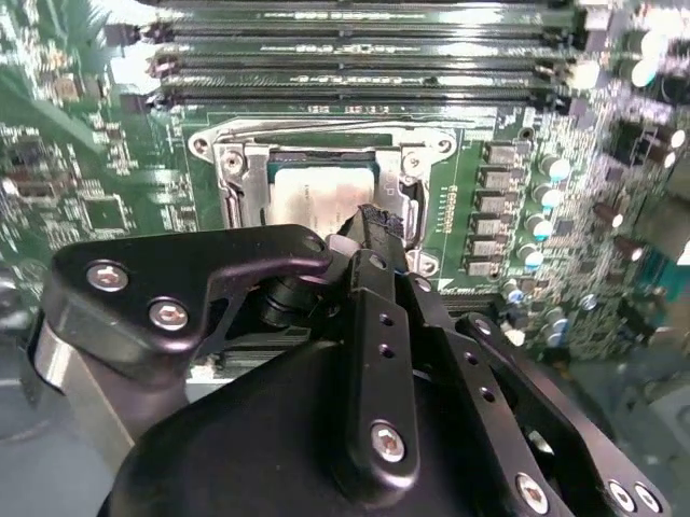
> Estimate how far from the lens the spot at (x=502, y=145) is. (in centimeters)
Approximately 16 cm
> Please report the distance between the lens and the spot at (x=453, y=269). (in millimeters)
Approximately 197 mm
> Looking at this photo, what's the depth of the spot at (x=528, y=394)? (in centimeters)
Approximately 10 cm
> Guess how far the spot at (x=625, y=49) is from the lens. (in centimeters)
Approximately 15 cm
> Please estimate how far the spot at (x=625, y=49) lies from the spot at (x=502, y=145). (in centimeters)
Approximately 5 cm
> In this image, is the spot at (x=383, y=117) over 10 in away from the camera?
Nope
